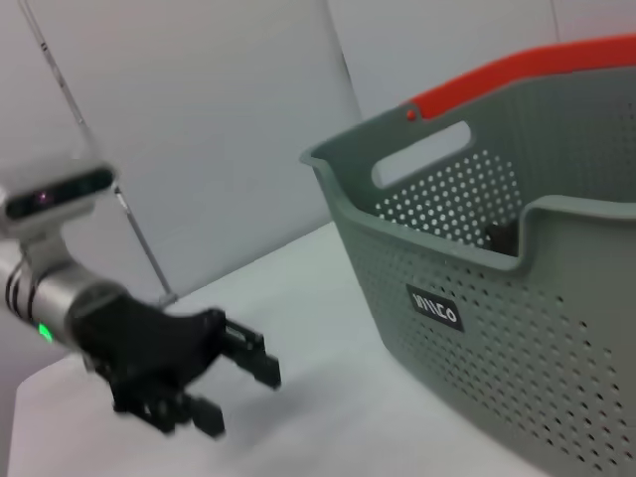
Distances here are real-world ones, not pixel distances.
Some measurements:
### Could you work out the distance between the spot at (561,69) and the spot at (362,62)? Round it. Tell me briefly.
My estimate is 0.38 m.

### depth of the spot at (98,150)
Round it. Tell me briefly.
Approximately 0.81 m.

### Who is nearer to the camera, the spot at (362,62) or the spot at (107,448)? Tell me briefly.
Closer: the spot at (107,448)

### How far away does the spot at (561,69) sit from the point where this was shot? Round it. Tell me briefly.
The spot at (561,69) sits about 0.53 m away.

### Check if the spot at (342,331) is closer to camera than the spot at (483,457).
no

